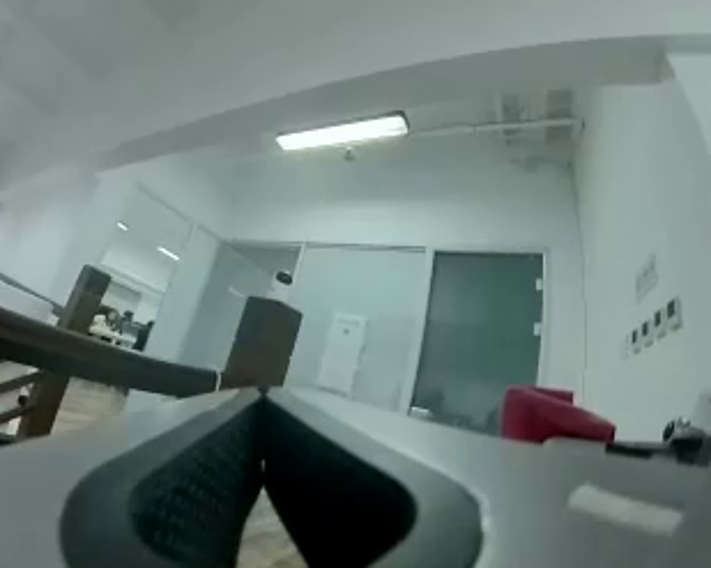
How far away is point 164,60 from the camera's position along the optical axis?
1.806 m

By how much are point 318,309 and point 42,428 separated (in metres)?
2.066

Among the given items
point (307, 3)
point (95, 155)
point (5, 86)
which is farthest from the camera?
point (5, 86)

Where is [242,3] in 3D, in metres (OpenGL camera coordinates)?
(-0.620, 1.765, -1.659)

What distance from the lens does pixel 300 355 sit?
2.774m

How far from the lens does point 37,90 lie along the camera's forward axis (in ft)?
7.987

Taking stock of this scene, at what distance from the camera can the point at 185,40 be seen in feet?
5.917

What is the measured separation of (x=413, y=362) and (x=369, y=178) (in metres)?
1.563

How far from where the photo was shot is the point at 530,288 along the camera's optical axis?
236.1 cm

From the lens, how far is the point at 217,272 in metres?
3.329

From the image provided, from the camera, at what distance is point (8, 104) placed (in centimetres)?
251.8

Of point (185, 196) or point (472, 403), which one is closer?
point (472, 403)

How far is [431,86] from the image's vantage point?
3.483 ft

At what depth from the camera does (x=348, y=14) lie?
1.209 m

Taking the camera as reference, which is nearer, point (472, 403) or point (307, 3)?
point (307, 3)

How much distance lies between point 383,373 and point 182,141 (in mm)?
2017

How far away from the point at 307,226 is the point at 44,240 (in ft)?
7.836

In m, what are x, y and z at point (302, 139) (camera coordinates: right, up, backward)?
(-0.363, 1.078, -2.413)

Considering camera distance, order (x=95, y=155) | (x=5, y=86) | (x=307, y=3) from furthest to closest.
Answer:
(x=5, y=86)
(x=95, y=155)
(x=307, y=3)

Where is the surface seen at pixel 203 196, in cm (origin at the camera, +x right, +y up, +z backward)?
(-149.3, 86.0, -313.0)

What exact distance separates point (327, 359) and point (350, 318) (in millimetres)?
363

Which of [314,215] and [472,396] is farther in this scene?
[314,215]

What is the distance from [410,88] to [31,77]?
411.7 cm
